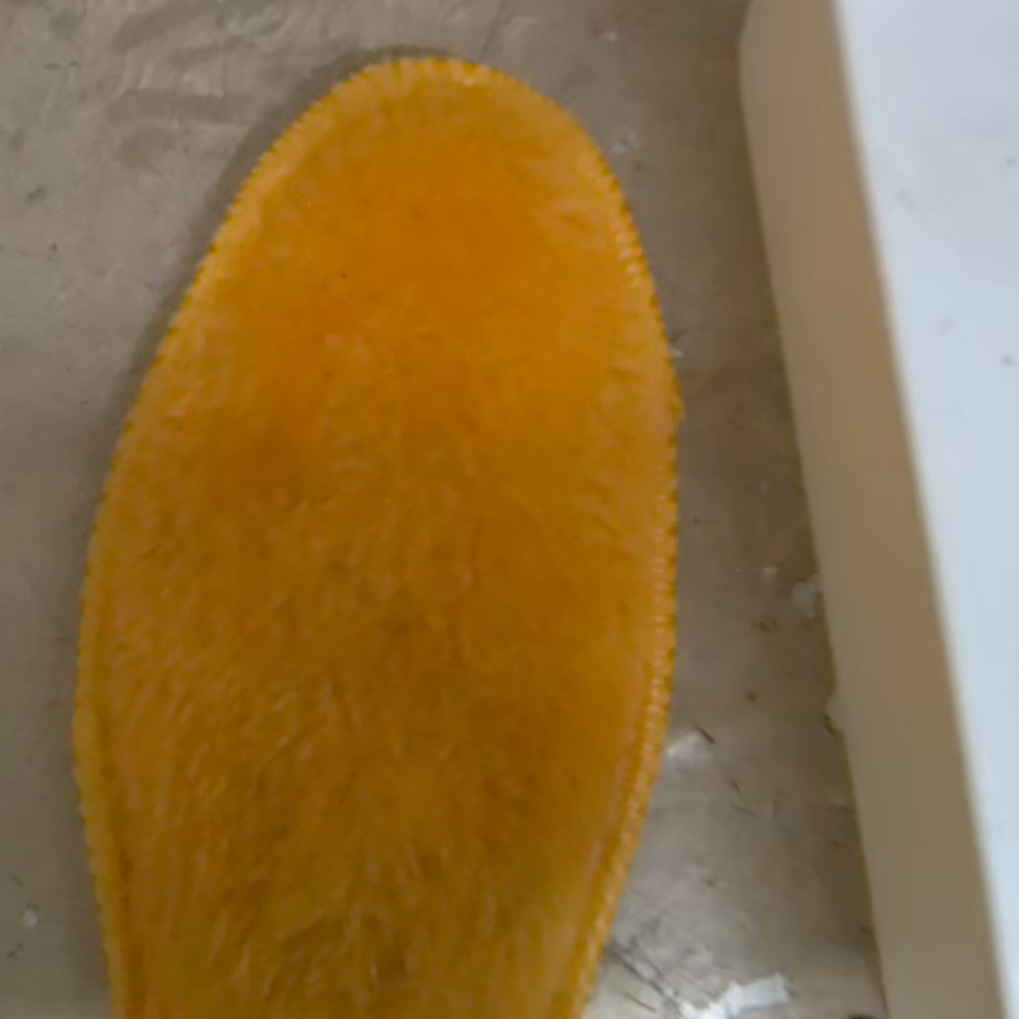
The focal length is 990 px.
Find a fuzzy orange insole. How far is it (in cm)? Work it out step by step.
Position in the image: (380, 600)
Opposite edges: (76, 744), (655, 755)
Span in the image = sqrt((655 - 76)^2 + (755 - 744)^2) = 579 px
Actual span: about 7.7 cm
Depth = focal length * actual span / span in the image = 990 * 7.7 / 579 = 13.2 cm
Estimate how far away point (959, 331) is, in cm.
13.9
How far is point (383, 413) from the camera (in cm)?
13.1
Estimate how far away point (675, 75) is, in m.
0.142
